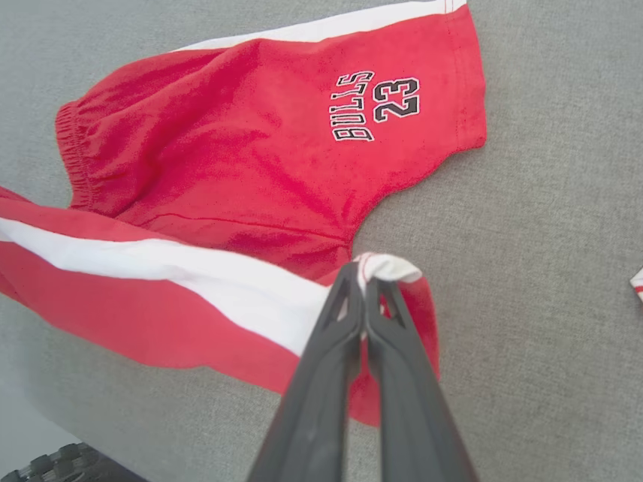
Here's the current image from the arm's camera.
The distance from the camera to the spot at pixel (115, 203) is 29.4 cm.
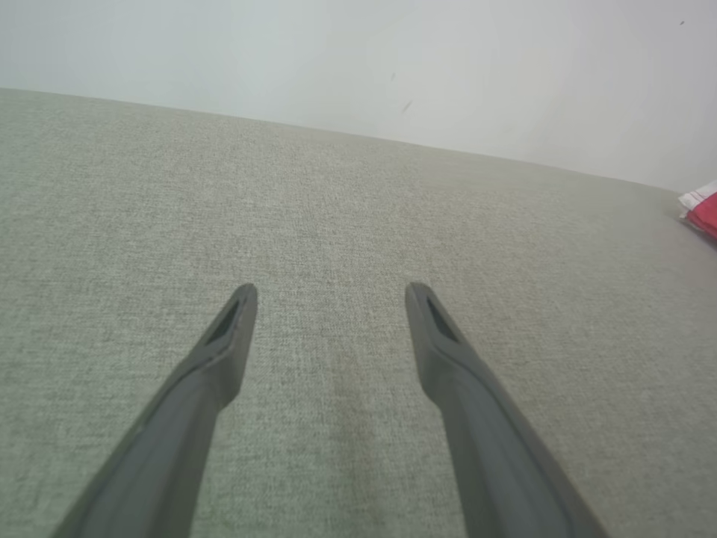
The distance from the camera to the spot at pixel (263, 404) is 12.7 cm.
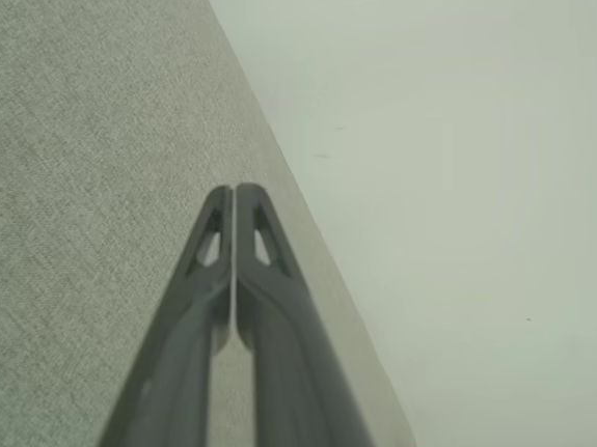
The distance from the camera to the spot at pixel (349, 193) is 70.4 cm.
